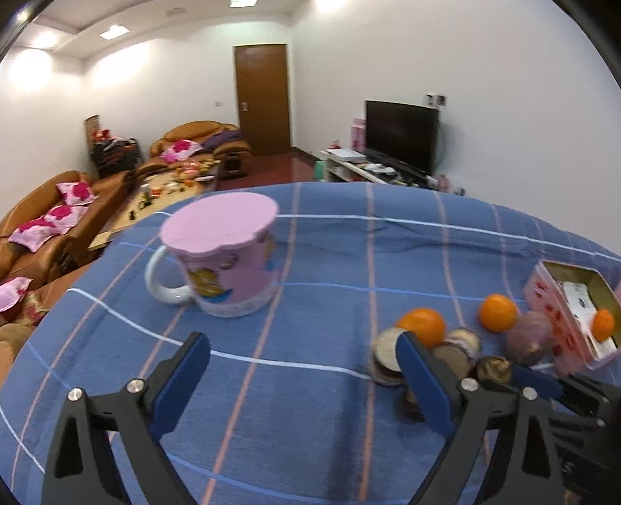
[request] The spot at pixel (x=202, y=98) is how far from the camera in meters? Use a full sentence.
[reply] Along the camera's viewing axis, the spot at pixel (x=202, y=98) is 3.05 m out.
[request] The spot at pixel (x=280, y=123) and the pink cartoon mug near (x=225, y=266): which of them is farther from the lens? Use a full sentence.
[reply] Given the spot at pixel (x=280, y=123) and the pink cartoon mug near (x=225, y=266), the farther one from the lens is the spot at pixel (x=280, y=123).
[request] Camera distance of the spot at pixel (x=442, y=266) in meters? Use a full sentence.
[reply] From where the picture was taken, the spot at pixel (x=442, y=266) is about 0.25 m away.
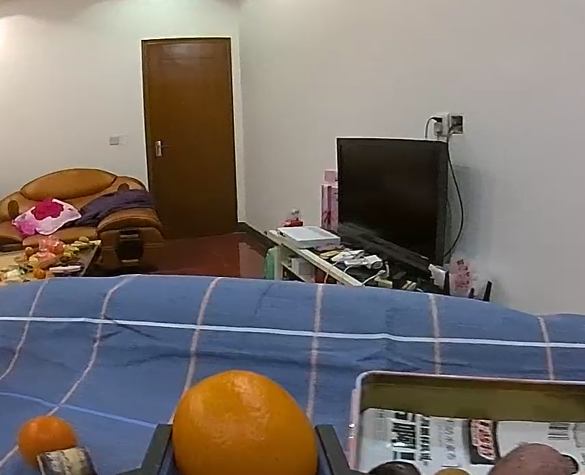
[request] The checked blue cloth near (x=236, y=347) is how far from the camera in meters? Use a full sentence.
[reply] Along the camera's viewing axis, the checked blue cloth near (x=236, y=347) is 0.31 m out.
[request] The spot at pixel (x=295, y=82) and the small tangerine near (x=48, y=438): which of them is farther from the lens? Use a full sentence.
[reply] Given the spot at pixel (x=295, y=82) and the small tangerine near (x=48, y=438), the farther one from the lens is the spot at pixel (x=295, y=82).
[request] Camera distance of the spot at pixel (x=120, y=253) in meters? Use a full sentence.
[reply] From where the picture was taken, the spot at pixel (x=120, y=253) is about 3.12 m away.
